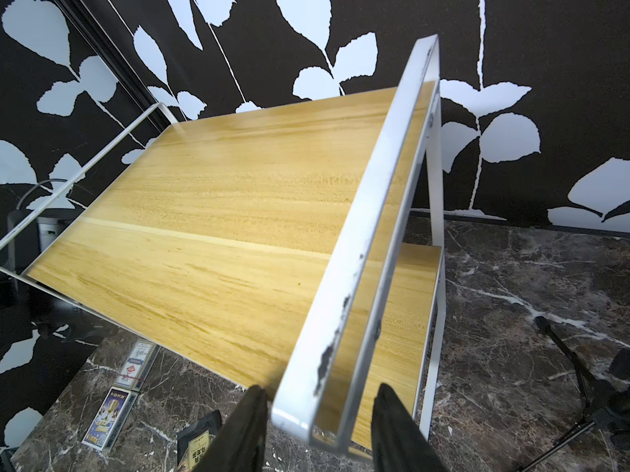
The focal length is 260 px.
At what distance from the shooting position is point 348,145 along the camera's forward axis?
165mm

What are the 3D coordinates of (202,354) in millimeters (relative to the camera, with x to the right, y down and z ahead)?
(-48, 48, 113)

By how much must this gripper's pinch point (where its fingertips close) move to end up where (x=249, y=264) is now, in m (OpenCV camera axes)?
(-0.034, -0.039, 0.041)

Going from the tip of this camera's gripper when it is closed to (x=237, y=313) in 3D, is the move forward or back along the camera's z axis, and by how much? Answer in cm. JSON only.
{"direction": "forward", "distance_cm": 2.5}

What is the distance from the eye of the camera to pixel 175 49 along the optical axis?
52.0 cm

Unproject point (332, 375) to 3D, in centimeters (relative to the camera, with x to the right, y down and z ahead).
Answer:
(0.6, 4.4, 8.8)

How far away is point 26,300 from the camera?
0.267 meters

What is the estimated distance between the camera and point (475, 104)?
14.51 inches

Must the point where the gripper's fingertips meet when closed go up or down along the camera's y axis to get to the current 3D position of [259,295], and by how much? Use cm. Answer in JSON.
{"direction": "up", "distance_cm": 2.7}

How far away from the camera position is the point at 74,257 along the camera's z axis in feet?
0.671

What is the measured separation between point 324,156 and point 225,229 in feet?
0.241

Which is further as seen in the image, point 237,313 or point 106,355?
point 106,355

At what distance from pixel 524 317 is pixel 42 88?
0.925m

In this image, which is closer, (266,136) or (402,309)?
(266,136)

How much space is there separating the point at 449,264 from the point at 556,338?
0.161m

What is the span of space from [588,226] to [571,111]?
8.08 inches

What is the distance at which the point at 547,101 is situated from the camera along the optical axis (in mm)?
326

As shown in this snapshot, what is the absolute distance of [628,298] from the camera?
0.342 meters

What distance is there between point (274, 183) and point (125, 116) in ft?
2.250

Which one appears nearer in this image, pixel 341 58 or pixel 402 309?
pixel 402 309

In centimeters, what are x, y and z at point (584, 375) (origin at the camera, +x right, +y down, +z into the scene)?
(29.0, 13.9, 27.9)

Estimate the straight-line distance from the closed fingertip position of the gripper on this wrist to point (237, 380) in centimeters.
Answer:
3.1

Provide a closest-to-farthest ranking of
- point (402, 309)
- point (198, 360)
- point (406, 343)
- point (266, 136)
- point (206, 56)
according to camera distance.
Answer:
1. point (198, 360)
2. point (266, 136)
3. point (406, 343)
4. point (402, 309)
5. point (206, 56)

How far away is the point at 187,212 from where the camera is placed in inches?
7.27

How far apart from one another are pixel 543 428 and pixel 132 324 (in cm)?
42.7

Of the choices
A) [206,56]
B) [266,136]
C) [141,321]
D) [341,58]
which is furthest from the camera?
[206,56]

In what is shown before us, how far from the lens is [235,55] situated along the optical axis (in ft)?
1.552
